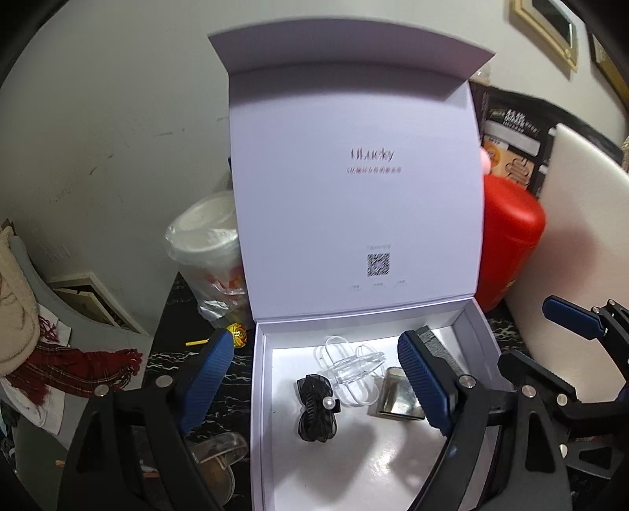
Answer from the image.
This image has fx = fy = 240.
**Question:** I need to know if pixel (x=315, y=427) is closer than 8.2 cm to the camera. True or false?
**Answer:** False.

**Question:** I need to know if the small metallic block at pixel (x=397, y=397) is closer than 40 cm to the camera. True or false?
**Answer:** True.

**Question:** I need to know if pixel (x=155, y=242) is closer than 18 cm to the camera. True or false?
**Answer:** False.

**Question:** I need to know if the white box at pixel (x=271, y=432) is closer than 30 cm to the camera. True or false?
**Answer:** True.

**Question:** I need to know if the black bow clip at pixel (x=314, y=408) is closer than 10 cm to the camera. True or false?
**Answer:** False.

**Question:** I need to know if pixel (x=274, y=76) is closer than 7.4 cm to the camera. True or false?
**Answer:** False.

